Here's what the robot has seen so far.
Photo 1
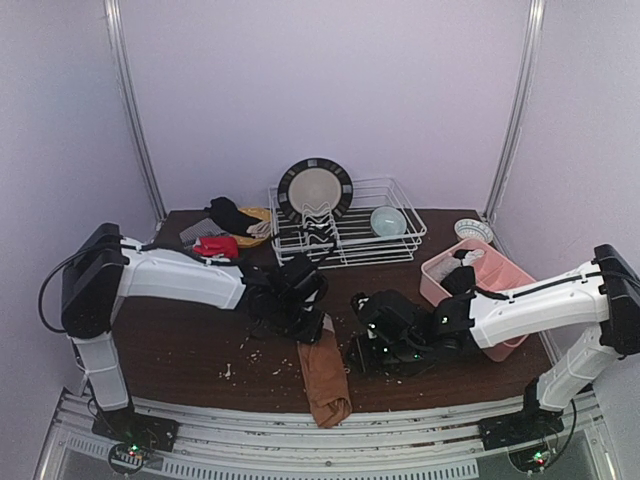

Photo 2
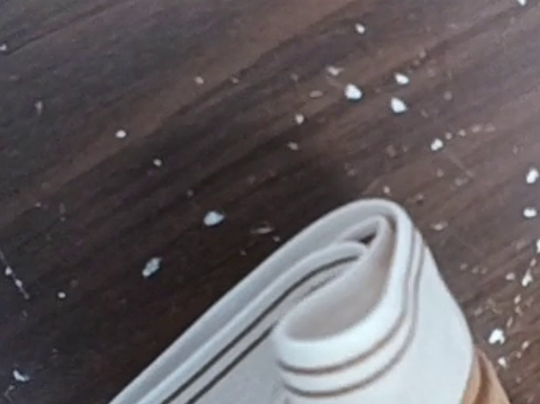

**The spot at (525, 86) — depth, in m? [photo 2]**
0.136 metres

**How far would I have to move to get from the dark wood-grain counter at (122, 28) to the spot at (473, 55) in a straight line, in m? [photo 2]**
0.094 metres

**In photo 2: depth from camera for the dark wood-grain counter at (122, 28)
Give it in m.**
0.125 metres

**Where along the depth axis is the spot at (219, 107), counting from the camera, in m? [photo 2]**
0.127 metres

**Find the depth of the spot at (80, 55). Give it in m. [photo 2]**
0.124 metres

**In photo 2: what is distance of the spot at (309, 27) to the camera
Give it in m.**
0.130 metres

